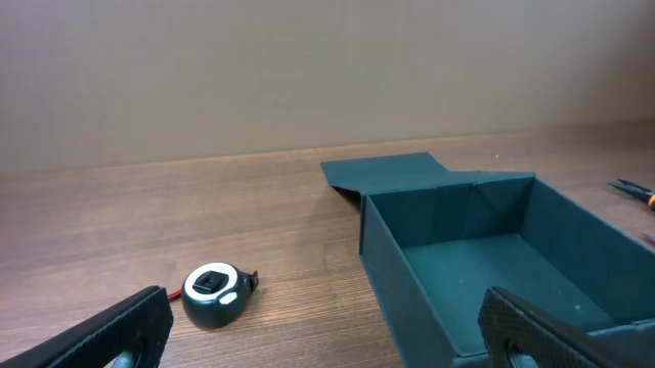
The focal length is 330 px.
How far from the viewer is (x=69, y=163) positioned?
0.57 meters

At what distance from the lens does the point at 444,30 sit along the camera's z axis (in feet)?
1.91

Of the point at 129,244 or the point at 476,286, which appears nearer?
the point at 476,286

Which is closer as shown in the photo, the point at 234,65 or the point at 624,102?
the point at 234,65

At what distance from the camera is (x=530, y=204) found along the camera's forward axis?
369mm

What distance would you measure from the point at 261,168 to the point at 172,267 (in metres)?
0.24

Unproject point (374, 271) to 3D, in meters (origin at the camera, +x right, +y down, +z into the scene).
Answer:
(0.046, 0.086, 0.330)

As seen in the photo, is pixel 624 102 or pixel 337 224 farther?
pixel 624 102

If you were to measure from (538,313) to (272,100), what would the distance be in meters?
0.56

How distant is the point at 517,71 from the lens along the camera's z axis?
646 millimetres

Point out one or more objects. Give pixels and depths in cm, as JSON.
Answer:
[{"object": "container", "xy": [481, 245], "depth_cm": 37.8}]

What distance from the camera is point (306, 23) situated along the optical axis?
1.748 ft

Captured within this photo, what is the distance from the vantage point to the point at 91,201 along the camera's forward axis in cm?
47.6

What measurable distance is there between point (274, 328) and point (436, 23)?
550mm

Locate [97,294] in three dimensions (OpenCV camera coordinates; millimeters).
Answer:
(-228, 109, 325)

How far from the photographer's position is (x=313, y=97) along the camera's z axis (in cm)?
59.5

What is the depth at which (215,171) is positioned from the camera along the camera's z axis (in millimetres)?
555

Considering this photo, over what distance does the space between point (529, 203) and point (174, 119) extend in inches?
21.36
